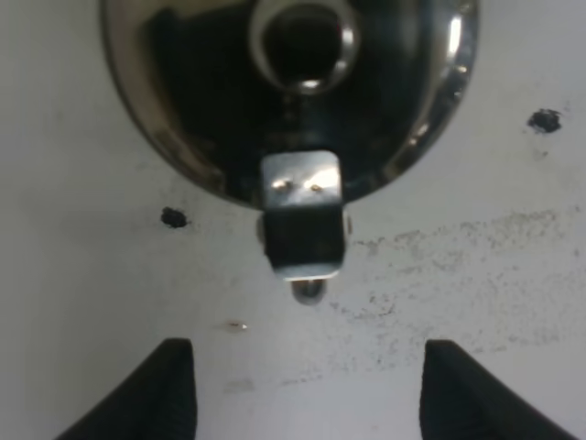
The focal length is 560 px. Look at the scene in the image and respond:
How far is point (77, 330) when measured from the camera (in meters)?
0.25

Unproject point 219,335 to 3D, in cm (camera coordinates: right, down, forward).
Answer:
(-3.3, 5.3, 25.4)

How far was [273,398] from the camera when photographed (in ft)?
0.87

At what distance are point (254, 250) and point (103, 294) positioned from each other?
0.07 m

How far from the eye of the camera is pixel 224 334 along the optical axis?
0.25m

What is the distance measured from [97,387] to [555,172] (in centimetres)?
22.4

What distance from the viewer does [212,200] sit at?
0.769 feet

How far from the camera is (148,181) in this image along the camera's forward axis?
232 millimetres

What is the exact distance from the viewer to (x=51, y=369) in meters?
0.26

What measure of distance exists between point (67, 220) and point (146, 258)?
3.6 cm

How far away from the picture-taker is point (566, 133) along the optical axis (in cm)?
22.7

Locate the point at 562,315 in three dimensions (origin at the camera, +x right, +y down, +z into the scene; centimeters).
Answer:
(12.2, 4.4, 25.3)

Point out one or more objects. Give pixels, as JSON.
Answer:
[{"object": "handle", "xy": [302, 229]}]

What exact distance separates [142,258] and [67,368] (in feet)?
0.22

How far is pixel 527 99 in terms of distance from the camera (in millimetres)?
223
